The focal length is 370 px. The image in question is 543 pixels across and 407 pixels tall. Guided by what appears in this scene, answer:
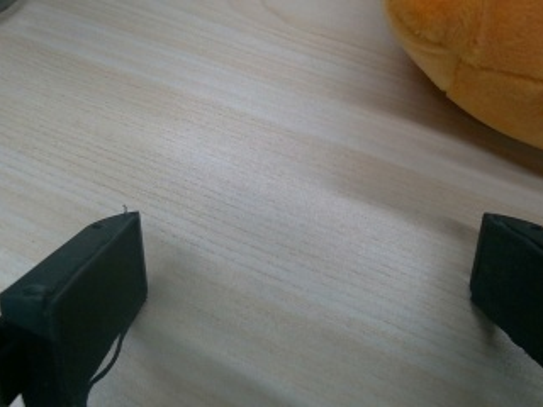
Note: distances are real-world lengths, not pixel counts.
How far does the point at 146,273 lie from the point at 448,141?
0.11 meters

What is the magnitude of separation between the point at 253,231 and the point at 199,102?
54 mm

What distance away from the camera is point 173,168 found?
0.393ft

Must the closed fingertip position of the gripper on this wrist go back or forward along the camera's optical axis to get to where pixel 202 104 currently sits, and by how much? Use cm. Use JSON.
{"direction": "forward", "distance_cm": 2.0}

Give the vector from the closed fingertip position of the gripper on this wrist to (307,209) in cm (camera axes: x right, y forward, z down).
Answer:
(0.1, 0.1, -0.5)

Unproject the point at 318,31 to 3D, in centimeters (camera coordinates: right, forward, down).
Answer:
(1.9, 15.0, -7.1)

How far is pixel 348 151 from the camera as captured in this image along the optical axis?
12.2 centimetres

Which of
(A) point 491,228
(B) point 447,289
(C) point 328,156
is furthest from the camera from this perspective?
(C) point 328,156

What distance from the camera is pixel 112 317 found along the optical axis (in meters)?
0.07

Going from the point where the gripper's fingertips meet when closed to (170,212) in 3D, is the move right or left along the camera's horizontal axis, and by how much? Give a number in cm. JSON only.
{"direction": "left", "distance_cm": 4.0}

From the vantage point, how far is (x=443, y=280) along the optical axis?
0.335 feet

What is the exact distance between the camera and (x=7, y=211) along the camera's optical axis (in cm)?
11.3

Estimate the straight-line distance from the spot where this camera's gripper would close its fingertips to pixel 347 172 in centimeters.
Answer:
2.3

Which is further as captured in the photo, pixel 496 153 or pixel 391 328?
pixel 496 153

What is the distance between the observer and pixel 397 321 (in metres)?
0.10

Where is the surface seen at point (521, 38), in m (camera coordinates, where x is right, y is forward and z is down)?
(0.055, 0.079, -0.036)

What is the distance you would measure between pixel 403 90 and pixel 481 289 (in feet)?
0.26

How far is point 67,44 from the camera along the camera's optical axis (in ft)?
0.48

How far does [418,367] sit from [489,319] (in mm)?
24

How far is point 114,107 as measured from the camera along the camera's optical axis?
0.13 metres

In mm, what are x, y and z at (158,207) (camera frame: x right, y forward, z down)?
(-35, 113, 1)

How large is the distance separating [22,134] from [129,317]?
88 mm

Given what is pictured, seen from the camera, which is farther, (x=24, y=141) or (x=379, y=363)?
(x=24, y=141)

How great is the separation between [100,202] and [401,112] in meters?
0.10

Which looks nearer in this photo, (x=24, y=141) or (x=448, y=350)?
(x=448, y=350)

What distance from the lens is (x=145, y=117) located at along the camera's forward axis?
0.426 feet

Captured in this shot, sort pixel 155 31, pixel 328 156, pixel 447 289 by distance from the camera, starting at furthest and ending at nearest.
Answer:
1. pixel 155 31
2. pixel 328 156
3. pixel 447 289
